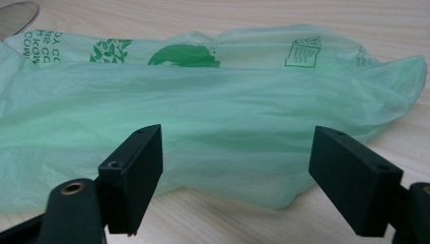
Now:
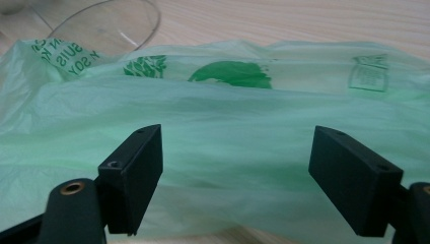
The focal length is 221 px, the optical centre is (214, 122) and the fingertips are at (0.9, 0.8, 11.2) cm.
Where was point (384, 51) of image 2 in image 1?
[320, 33]
